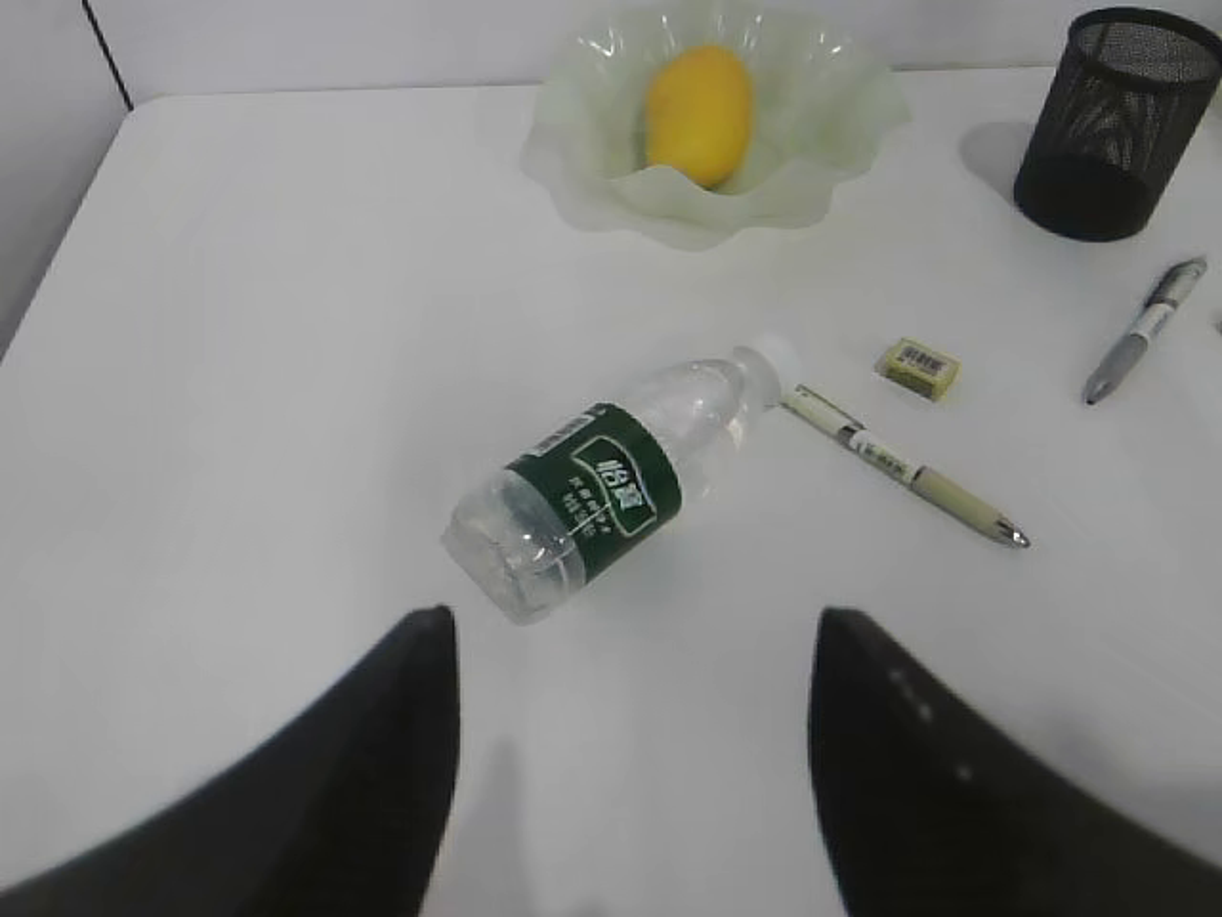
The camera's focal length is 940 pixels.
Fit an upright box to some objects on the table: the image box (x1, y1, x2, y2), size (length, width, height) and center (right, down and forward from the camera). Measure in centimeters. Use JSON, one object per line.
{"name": "plastic water bottle", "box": [443, 336, 800, 623], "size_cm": [17.1, 6.6, 5.8], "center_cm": [1.0, 0.0, 40.9]}

